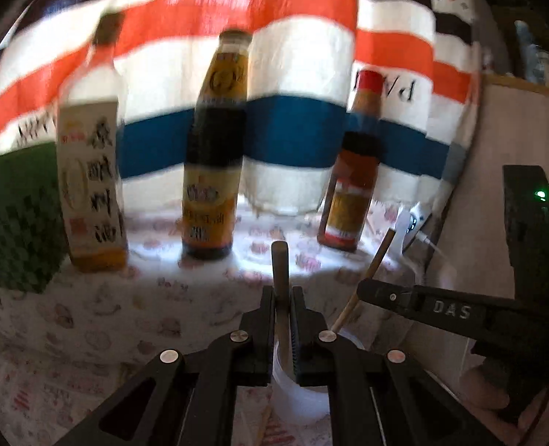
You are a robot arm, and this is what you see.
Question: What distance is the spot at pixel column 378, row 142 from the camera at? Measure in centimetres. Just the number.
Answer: 26.5

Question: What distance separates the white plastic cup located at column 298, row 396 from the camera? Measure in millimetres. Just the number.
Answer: 154

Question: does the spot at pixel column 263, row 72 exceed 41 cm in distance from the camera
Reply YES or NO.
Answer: NO

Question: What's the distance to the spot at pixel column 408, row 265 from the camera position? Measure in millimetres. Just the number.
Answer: 299

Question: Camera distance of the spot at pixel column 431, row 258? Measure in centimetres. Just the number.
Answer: 31.5

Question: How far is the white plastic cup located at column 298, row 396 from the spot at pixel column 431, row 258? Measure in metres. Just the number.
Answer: 0.309

